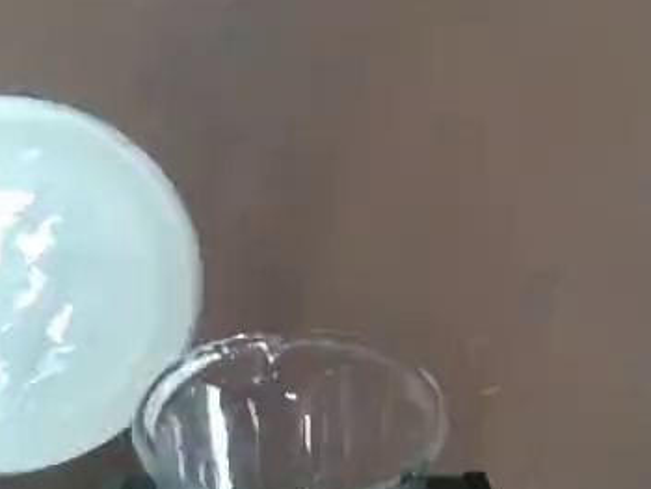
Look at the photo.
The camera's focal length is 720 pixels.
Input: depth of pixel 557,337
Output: Its depth is about 13.8 inches.
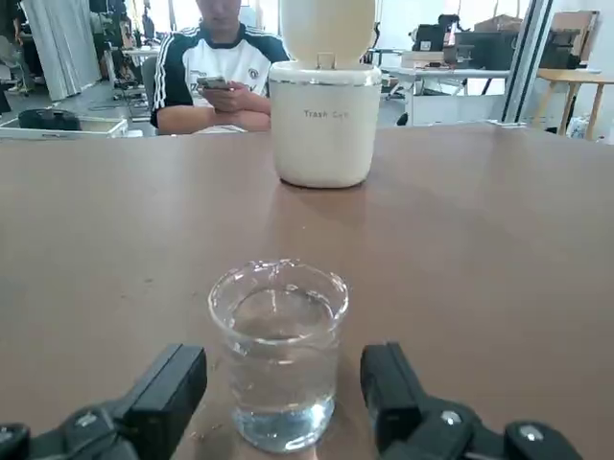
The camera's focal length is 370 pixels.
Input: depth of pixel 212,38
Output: Its depth is about 48.2 inches.
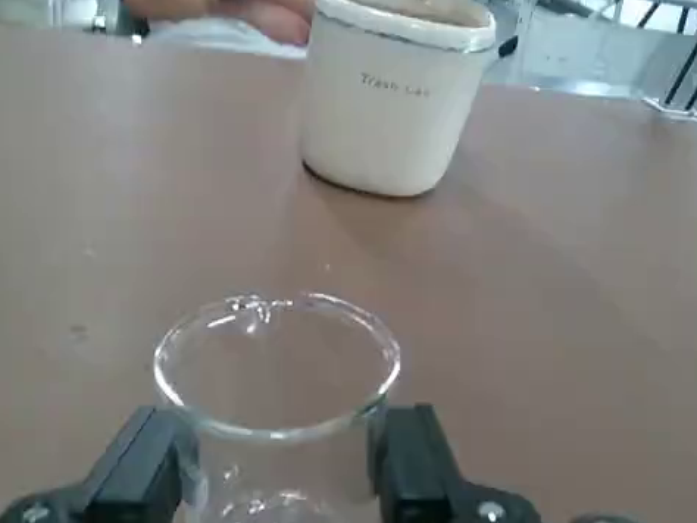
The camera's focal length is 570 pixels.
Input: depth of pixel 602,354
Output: Its depth is about 13.6 inches.
